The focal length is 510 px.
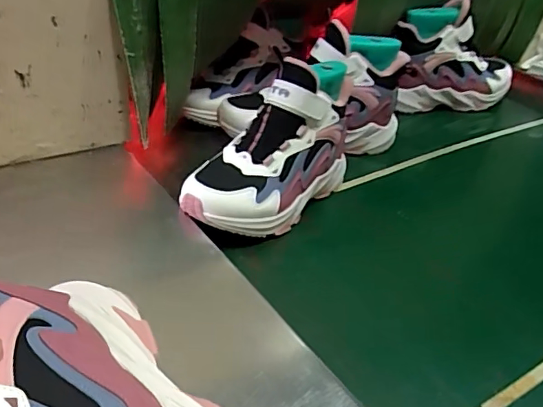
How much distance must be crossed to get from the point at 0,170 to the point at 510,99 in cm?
83.2

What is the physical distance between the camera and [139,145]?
0.638 m

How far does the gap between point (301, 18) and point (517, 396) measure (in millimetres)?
593

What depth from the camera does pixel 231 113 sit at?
69.4 cm

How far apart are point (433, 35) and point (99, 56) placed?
525 millimetres

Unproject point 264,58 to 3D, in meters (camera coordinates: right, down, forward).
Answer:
(-0.014, -0.205, 0.770)

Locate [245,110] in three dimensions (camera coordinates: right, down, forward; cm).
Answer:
(-3.7, -11.9, 68.8)

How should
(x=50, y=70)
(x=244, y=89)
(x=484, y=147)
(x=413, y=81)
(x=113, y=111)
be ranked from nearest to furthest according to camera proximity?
(x=50, y=70)
(x=113, y=111)
(x=244, y=89)
(x=413, y=81)
(x=484, y=147)

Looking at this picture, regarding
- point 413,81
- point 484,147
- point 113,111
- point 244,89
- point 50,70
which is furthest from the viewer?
point 484,147

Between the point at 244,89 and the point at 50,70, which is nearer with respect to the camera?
the point at 50,70

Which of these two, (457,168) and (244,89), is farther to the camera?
(457,168)

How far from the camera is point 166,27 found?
0.614 meters

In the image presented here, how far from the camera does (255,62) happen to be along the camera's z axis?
772 mm

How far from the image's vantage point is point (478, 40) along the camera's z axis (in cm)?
91.2

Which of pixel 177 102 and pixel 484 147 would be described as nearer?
pixel 177 102

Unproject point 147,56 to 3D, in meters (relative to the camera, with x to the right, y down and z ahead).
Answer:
(-0.145, -0.166, 0.605)

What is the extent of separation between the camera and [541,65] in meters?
1.045

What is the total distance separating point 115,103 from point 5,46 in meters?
0.131

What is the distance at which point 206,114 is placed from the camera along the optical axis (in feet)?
2.423

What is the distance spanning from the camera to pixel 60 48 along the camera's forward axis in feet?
1.787

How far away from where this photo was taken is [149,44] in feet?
1.986

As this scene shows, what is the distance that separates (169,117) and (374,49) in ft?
0.900

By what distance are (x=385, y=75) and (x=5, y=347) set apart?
600 mm
